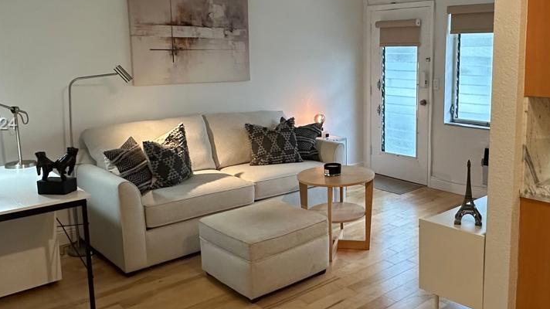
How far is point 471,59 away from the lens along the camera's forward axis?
465cm

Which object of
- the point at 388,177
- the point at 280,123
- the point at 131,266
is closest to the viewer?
the point at 131,266

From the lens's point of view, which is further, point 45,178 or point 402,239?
point 402,239

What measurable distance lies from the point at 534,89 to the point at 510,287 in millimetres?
980

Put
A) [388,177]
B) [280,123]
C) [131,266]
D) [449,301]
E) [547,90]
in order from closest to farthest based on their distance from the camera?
[547,90]
[449,301]
[131,266]
[280,123]
[388,177]

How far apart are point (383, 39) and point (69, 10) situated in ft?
10.4

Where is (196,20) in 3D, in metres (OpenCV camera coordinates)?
(-0.66, -1.25, 4.70)

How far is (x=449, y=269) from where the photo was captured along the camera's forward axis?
250 cm

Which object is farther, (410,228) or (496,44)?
(410,228)

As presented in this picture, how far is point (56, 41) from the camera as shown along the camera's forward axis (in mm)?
4211

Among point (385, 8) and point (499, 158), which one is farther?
point (385, 8)

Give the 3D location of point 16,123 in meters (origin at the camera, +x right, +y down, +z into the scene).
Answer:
(-1.73, -0.23, 3.93)

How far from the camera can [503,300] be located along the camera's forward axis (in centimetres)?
223

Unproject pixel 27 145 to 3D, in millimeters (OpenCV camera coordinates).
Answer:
(-1782, -87, 4218)

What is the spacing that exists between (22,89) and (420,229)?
3.19 meters

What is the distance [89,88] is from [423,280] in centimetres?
316

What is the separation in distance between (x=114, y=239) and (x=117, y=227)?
0.12 meters

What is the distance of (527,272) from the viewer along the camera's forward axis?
216 cm

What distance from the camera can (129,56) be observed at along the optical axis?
14.8ft

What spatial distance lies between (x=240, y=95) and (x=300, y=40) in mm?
947

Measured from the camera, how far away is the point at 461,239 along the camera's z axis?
2403 mm

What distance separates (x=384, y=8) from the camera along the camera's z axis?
551cm

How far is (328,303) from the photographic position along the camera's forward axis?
3054 millimetres
